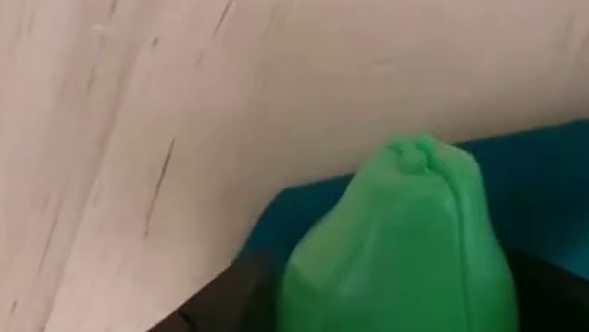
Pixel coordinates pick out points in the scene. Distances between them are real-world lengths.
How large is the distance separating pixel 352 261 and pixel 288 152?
1.78 inches

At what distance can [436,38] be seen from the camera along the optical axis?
118 mm

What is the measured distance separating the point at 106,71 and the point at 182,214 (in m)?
0.037

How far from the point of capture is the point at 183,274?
5.11 inches

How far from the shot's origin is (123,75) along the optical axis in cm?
12.1

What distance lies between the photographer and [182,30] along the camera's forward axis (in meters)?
0.119

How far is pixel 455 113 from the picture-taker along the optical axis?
0.397ft

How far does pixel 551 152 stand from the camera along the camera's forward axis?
4.41 inches

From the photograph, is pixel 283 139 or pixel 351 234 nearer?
pixel 351 234

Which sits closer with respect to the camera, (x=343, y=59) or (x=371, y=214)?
(x=371, y=214)

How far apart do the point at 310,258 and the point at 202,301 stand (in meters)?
0.020

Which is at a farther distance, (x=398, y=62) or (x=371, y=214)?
(x=398, y=62)

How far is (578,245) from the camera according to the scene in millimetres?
111

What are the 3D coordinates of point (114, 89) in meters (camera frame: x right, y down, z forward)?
(-0.041, -0.017, 0.122)

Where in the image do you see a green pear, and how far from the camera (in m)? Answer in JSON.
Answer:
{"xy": [395, 312], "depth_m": 0.082}

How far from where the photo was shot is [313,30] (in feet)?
0.388

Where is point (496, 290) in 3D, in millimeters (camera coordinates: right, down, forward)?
(35, 21, 85)

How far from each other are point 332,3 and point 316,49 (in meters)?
0.011
